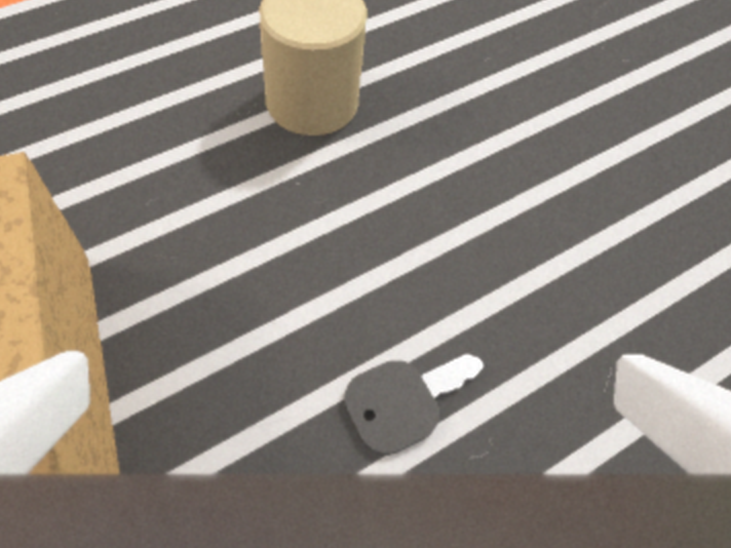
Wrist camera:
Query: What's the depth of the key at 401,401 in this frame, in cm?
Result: 20.6 centimetres
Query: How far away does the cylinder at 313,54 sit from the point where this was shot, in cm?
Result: 22.2 centimetres
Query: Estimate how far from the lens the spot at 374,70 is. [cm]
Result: 28.3 centimetres
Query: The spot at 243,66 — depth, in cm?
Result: 27.8 centimetres
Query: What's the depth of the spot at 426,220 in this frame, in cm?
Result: 24.5 centimetres
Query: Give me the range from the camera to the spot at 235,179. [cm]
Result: 24.7 centimetres
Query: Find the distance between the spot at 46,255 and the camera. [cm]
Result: 16.7 centimetres
